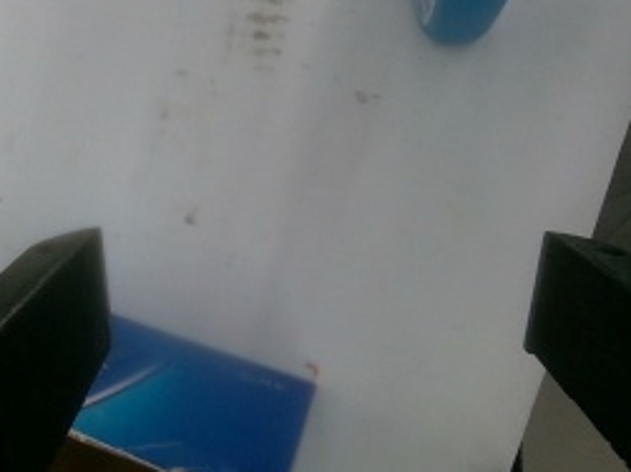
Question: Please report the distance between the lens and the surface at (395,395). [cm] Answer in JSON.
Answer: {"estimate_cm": 38}

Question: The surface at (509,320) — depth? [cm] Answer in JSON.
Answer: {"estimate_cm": 37}

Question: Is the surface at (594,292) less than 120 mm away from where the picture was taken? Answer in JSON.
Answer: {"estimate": true}

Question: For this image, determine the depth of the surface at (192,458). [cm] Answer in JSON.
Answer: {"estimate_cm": 24}

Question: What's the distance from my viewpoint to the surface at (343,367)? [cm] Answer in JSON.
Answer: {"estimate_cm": 38}

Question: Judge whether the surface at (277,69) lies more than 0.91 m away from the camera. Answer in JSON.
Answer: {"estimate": false}

